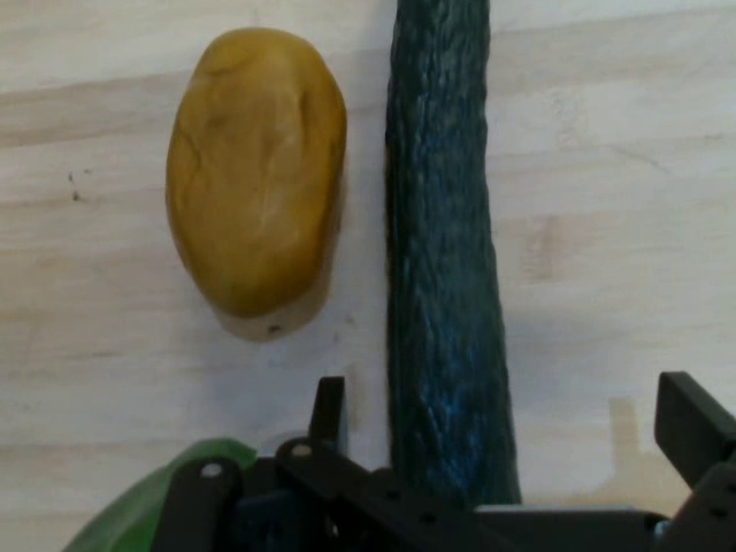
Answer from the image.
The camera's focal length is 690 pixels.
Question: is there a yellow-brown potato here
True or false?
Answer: True

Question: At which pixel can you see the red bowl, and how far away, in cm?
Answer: This photo doesn't show any red bowl.

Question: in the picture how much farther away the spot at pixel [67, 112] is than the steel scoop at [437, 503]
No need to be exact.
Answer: There isn't a steel scoop in this view.

